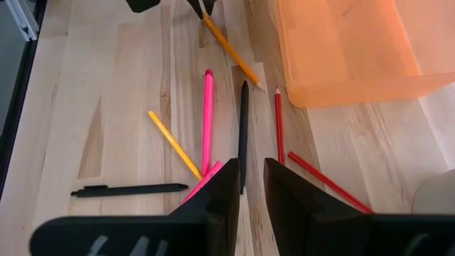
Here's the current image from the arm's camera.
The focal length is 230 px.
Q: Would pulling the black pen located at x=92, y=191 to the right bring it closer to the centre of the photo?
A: yes
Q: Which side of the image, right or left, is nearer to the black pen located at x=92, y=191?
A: left
